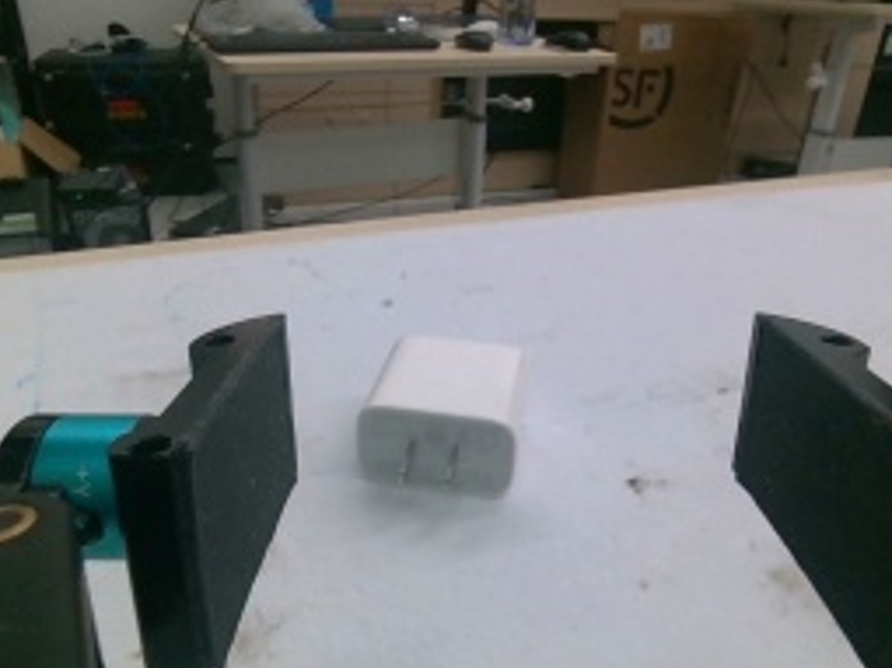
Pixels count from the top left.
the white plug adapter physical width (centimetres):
4.4
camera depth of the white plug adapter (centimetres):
22.0
